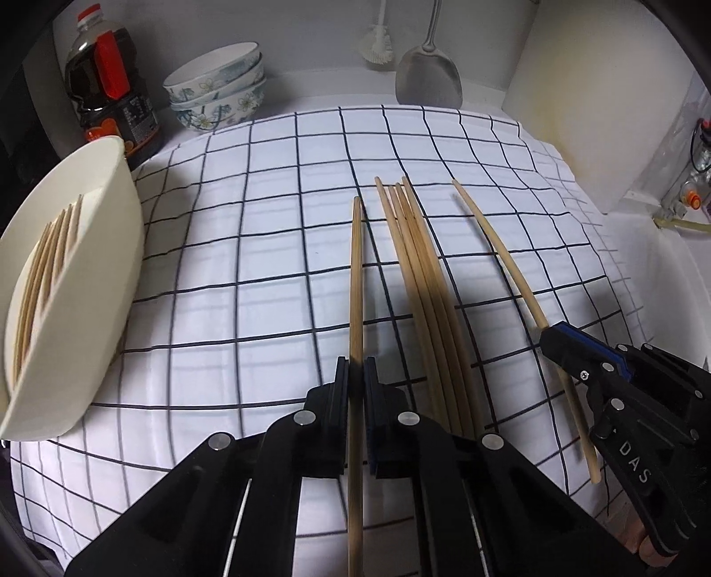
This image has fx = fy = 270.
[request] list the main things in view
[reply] Wooden sticks, a grid-patterned cloth, a cream container, stacked bowls, a dark red-capped bottle, a metal turner and a black gripper.
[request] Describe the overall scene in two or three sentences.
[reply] A black gripper is reaching over a white cloth with a dark grid pattern, with thin wooden sticks that look like chopsticks on it. A cream container on the left holds more sticks. Behind the cloth are stacked patterned bowls, a dark bottle with a red cap and a metal utensil.
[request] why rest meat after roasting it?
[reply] So it keeps more juice when cut.
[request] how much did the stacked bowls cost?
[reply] Can't tell from a photo.
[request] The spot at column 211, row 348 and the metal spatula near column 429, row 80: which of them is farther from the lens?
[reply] the metal spatula near column 429, row 80
